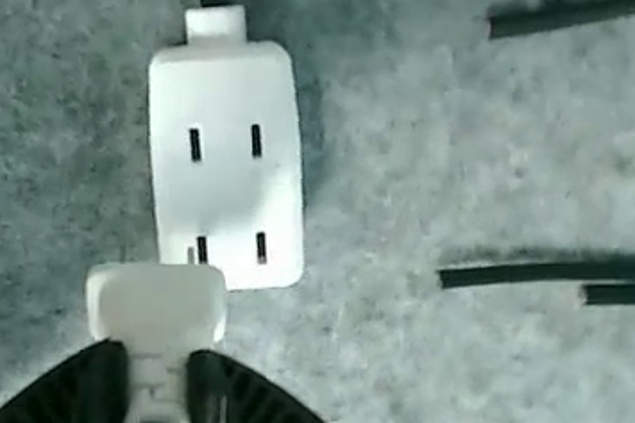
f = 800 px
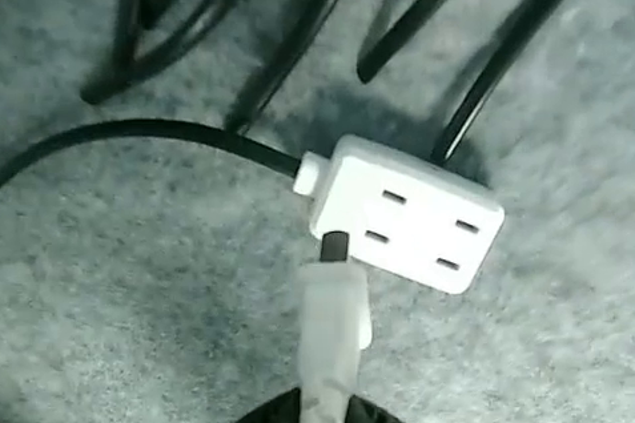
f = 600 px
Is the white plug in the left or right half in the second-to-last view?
Left.

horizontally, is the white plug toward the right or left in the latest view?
Right.

